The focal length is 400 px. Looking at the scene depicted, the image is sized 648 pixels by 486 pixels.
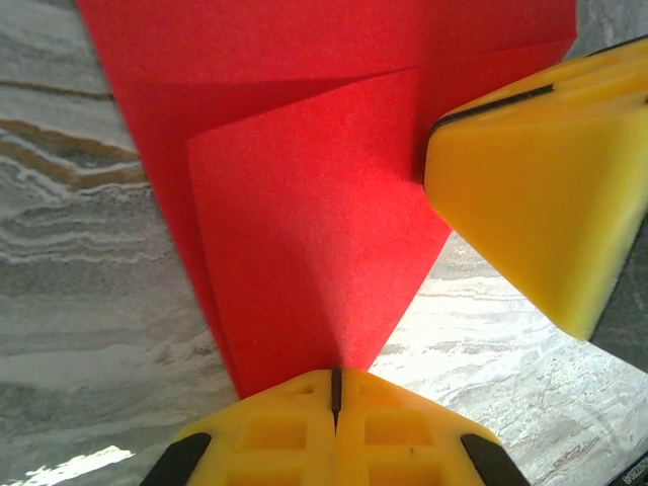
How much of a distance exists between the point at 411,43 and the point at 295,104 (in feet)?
0.082

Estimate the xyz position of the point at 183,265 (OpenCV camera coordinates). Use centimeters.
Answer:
(-2.4, 0.4, 6.5)

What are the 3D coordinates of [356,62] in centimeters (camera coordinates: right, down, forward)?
(0.5, -3.0, 6.6)

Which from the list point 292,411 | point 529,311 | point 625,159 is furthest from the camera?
point 529,311

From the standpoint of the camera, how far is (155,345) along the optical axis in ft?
0.220

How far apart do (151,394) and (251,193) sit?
1.58 inches

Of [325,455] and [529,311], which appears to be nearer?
[325,455]

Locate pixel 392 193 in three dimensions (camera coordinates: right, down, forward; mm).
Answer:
(13, -10, 81)

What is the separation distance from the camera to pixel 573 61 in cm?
8.1

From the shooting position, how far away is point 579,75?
0.231 feet

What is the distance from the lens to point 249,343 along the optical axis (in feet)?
0.250

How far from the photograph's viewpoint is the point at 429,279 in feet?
0.324

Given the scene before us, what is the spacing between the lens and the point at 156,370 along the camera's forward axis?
2.72 inches

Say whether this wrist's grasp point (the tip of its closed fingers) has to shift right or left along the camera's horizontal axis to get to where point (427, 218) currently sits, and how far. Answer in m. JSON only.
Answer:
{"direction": "right", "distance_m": 0.021}

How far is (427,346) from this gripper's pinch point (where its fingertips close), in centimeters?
3.1

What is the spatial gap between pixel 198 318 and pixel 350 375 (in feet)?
0.115

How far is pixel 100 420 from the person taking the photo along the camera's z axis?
0.067 meters

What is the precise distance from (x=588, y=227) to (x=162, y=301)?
0.064 metres

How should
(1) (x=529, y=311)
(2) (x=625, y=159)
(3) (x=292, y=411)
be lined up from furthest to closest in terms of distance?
(1) (x=529, y=311) > (3) (x=292, y=411) > (2) (x=625, y=159)

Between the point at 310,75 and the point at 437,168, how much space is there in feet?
0.096

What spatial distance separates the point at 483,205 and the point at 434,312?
45mm

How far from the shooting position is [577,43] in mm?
94

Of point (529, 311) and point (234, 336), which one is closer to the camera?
point (234, 336)

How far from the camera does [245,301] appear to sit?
0.072 m

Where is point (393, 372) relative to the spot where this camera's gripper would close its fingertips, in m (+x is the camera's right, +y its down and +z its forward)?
(0.016, -0.001, 0.013)

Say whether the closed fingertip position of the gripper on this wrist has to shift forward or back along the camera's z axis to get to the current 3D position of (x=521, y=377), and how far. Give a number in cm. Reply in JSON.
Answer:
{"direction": "forward", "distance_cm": 5.6}

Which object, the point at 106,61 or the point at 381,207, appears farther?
the point at 381,207
